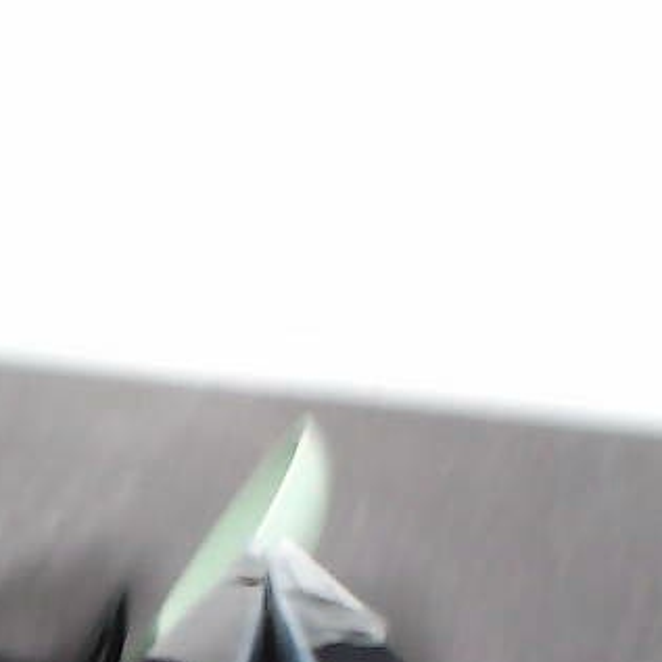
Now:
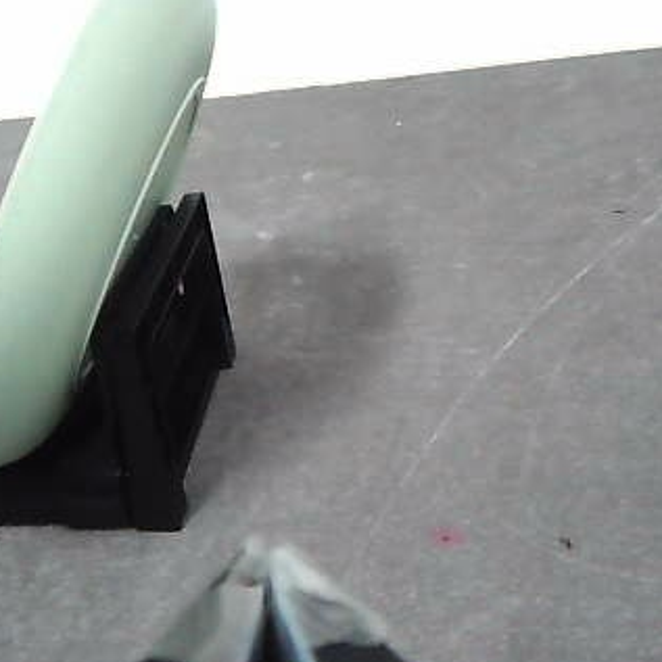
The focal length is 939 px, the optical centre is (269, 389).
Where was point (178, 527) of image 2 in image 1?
out of view
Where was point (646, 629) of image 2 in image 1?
out of view
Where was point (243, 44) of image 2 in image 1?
[319, 358]
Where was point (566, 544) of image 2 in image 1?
out of view
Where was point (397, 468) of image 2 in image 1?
out of view
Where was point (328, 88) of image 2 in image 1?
[389, 411]
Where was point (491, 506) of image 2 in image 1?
out of view
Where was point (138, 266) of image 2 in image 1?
out of view
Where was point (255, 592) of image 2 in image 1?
on the gripper
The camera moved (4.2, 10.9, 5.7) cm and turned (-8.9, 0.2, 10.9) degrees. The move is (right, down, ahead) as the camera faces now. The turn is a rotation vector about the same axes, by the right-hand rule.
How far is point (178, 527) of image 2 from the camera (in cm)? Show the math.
In image 1: out of view, so can't triangulate
Depth by eye ≈ 32.6 cm
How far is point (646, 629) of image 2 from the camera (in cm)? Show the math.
In image 1: out of view, so can't triangulate
Depth by eye ≈ 26.1 cm
